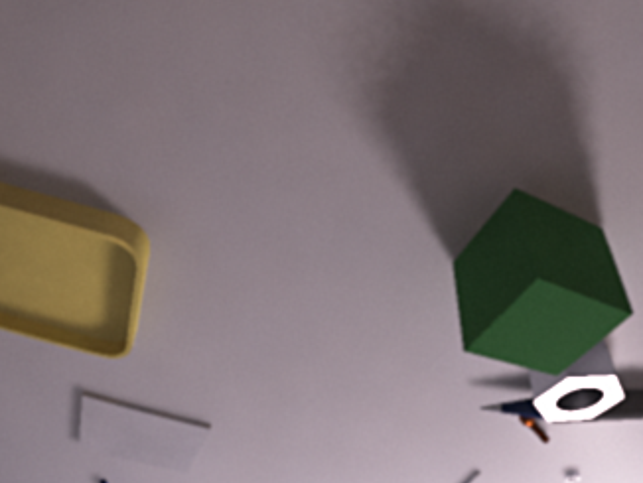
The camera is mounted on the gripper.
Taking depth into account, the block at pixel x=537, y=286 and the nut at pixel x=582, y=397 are 12.8 cm apart.
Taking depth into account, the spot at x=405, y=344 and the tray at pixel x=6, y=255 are 17.2 cm apart.
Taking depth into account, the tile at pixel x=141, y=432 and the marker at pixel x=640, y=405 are 27.6 cm apart.
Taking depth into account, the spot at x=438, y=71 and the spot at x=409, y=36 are 1.4 cm apart.
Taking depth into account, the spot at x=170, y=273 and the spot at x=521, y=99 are 14.0 cm apart.
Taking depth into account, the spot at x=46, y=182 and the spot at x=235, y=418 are 16.8 cm apart.
